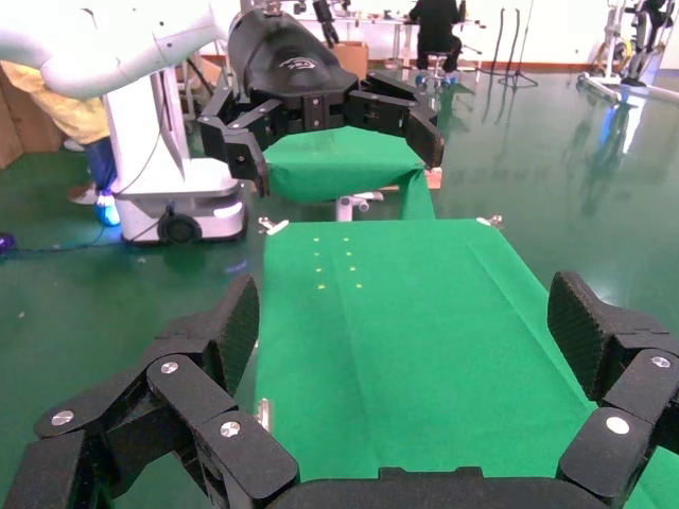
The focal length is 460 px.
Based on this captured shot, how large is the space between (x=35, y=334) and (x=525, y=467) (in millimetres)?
1568

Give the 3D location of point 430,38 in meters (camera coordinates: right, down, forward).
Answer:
(0.795, -1.881, 3.989)

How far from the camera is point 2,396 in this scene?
1.348 metres

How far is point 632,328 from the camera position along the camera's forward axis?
10.9 cm

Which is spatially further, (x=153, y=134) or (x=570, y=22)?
(x=570, y=22)

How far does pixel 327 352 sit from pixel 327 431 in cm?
15.0

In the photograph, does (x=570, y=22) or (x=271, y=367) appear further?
(x=570, y=22)

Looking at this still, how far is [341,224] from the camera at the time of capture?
1105mm

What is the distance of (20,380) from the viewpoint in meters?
1.396

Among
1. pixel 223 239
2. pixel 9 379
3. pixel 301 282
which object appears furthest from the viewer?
pixel 223 239

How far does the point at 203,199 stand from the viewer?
1934 millimetres

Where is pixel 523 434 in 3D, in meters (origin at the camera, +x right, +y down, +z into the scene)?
(0.248, 0.243, 0.601)

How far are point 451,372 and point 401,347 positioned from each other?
0.093 m

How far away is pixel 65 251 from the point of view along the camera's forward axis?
198.0 cm

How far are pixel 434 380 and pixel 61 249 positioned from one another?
6.090 ft

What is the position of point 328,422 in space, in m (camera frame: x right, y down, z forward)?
(-0.014, 0.232, 0.637)

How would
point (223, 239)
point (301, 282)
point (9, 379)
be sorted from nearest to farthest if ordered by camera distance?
point (301, 282) → point (9, 379) → point (223, 239)

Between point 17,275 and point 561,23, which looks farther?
point 561,23

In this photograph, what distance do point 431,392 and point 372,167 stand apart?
0.960 m

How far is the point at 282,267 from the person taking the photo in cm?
96.7

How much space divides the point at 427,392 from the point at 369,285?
0.912 feet

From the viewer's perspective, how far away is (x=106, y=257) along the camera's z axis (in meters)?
1.937

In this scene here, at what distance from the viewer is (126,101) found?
1.720 metres
